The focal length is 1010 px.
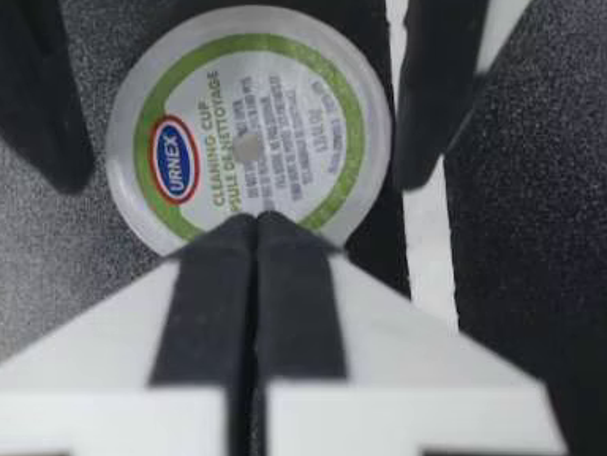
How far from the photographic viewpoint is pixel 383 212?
21.1cm

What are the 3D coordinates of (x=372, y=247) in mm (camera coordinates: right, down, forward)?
(14, 4, 209)

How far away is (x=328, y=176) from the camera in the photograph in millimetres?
182

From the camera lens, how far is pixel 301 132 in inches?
7.27

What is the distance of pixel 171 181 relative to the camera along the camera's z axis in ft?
0.603

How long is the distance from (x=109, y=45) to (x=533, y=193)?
0.098 metres

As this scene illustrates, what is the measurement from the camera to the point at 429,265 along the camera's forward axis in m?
0.207

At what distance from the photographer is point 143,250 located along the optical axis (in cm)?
21.1

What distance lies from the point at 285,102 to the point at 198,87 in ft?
0.055

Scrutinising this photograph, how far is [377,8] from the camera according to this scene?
225 mm

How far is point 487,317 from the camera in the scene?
0.203 meters

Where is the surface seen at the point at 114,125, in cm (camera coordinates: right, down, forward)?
(-3.5, -1.9, 18.6)

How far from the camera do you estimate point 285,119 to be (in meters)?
0.185

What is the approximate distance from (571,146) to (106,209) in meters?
0.098

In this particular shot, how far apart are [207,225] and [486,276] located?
0.060 meters

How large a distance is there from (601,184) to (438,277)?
0.038 m

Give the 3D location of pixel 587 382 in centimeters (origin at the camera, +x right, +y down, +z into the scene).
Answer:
(5.5, 3.0, 19.8)

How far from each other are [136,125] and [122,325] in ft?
0.349
